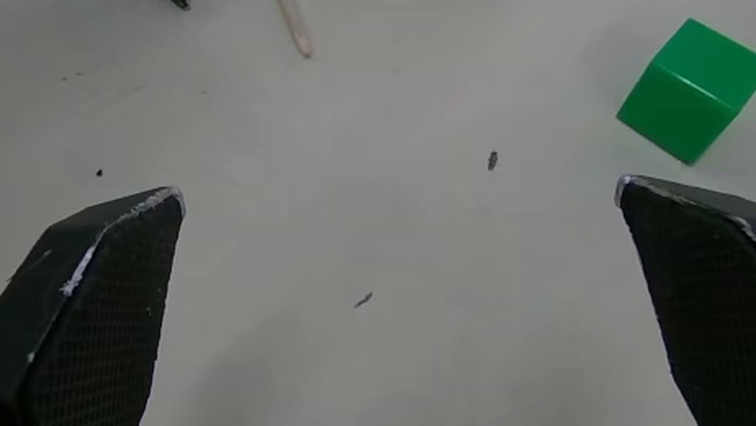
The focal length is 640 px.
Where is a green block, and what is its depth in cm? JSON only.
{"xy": [694, 87], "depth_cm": 19.3}
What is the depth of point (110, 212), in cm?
8.5
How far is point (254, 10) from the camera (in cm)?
24.4
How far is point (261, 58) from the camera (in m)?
0.23
